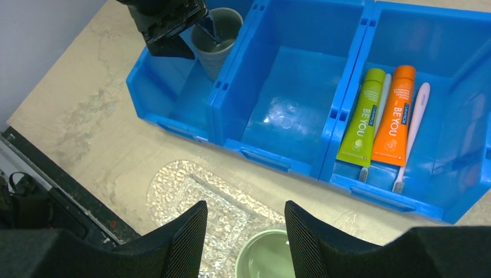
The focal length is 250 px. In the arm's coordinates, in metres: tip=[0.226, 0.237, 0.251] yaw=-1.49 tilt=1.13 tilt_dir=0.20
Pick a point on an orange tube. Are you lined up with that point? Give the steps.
Orange tube: at (391, 139)
Going straight down, the gripper lands at: (285, 226)
Gap right in the picture ≈ 0.158 m
Gap up in the picture ≈ 0.113 m
Picture right, in the arm's axes = (cos(yaw), sin(yaw)) = (cos(-1.49), sin(-1.49)) = (0.081, -0.997)
Picture up, in the arm's axes = (-sin(yaw), cos(yaw)) = (0.997, 0.081)
Move = gap right × picture right + gap up × picture up = 0.158 × (0.081, -0.997) + 0.113 × (0.997, 0.081) = (0.125, -0.148) m
Goal = tip + move = (0.226, 0.237) + (0.125, -0.148) = (0.351, 0.089) m
Length of the move = √(0.125² + (-0.148)²) = 0.194 m
Lined up (within 0.02 m)? 0.194 ≥ 0.02, so no
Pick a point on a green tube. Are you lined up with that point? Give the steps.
Green tube: at (356, 144)
Going straight down, the gripper lands at: (285, 226)
Gap right in the picture ≈ 0.111 m
Gap up in the picture ≈ 0.108 m
Picture right, in the arm's axes = (cos(yaw), sin(yaw)) = (cos(-1.49), sin(-1.49)) = (0.081, -0.997)
Picture up, in the arm's axes = (-sin(yaw), cos(yaw)) = (0.997, 0.081)
Move = gap right × picture right + gap up × picture up = 0.111 × (0.081, -0.997) + 0.108 × (0.997, 0.081) = (0.117, -0.102) m
Goal = tip + move = (0.226, 0.237) + (0.117, -0.102) = (0.343, 0.135) m
Length of the move = √(0.117² + (-0.102)²) = 0.155 m
Lined up (within 0.02 m)? 0.155 ≥ 0.02, so no
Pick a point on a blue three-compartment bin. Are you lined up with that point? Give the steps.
Blue three-compartment bin: at (271, 112)
Going straight down, the gripper lands at: (285, 226)
Gap right in the picture ≈ -0.011 m
Gap up in the picture ≈ 0.183 m
Picture right, in the arm's axes = (cos(yaw), sin(yaw)) = (cos(-1.49), sin(-1.49)) = (0.081, -0.997)
Picture up, in the arm's axes = (-sin(yaw), cos(yaw)) = (0.997, 0.081)
Move = gap right × picture right + gap up × picture up = -0.011 × (0.081, -0.997) + 0.183 × (0.997, 0.081) = (0.182, 0.026) m
Goal = tip + move = (0.226, 0.237) + (0.182, 0.026) = (0.408, 0.263) m
Length of the move = √(0.182² + 0.026²) = 0.184 m
Lined up (within 0.02 m)? 0.184 ≥ 0.02, so no
